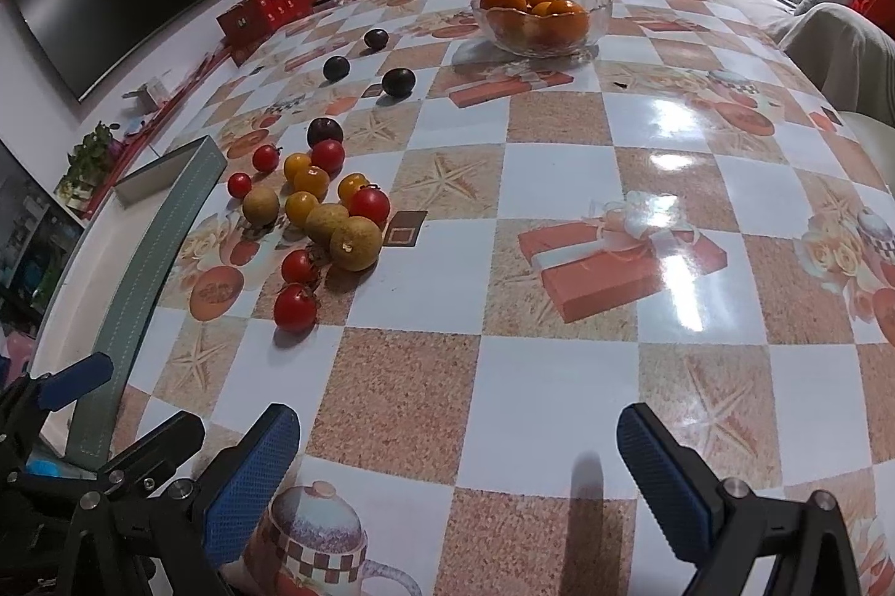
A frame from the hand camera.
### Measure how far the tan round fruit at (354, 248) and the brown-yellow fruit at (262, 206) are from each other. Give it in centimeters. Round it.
I'd say 9cm.

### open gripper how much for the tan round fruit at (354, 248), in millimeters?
Something like 24mm.

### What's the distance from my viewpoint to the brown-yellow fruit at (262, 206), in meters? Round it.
Estimated at 0.21m.

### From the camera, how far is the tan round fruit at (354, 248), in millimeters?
Its depth is about 173mm.

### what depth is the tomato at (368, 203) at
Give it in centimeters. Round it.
The camera is 19cm from the tomato at (368, 203).

